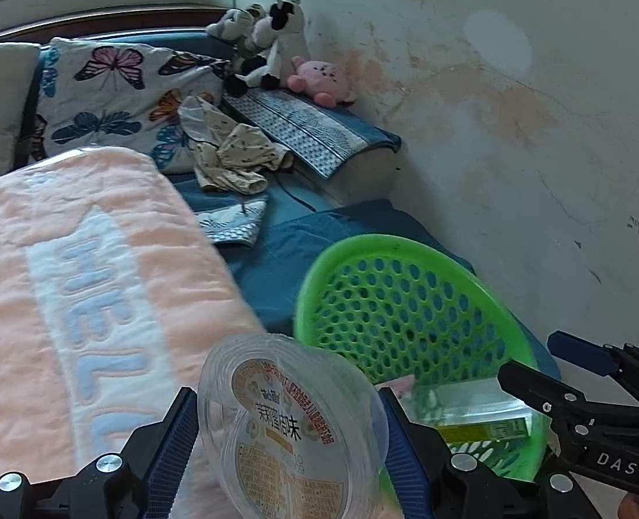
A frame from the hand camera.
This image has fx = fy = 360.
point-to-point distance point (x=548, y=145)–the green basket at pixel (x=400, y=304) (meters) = 0.626
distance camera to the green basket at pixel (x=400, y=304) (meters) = 0.410
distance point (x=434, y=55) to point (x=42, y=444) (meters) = 1.073
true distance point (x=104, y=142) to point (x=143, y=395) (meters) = 0.889
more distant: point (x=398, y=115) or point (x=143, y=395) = point (x=398, y=115)
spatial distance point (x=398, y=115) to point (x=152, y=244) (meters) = 0.896
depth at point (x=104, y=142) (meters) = 0.817
